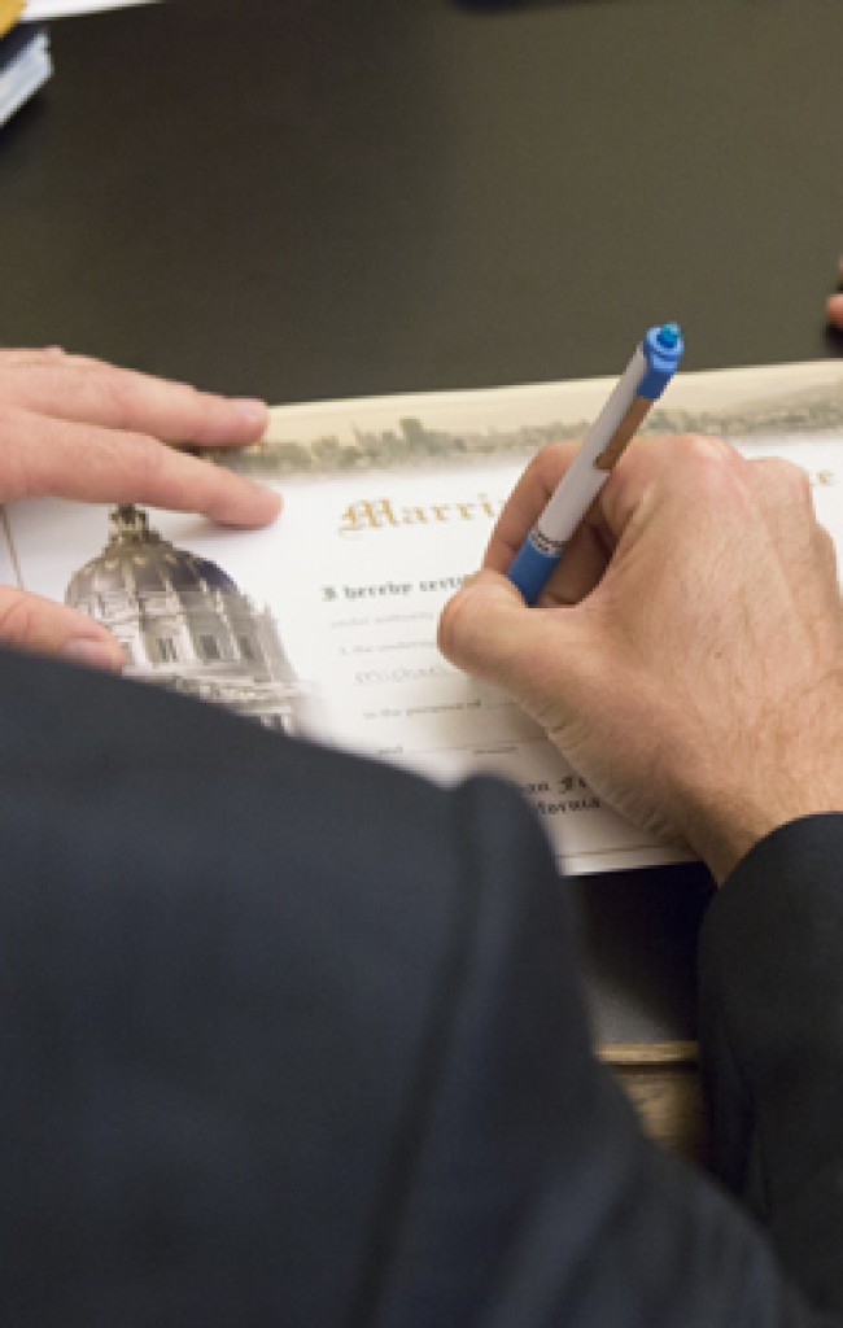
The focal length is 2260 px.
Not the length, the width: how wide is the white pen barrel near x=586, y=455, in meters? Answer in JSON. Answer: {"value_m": 0.010}
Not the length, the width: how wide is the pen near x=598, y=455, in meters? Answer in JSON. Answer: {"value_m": 0.011}
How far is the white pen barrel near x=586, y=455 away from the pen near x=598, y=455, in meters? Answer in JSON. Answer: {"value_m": 0.004}
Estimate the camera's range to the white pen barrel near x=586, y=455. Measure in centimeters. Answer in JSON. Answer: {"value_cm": 69.3}
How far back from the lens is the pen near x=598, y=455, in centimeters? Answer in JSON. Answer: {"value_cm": 69.1}
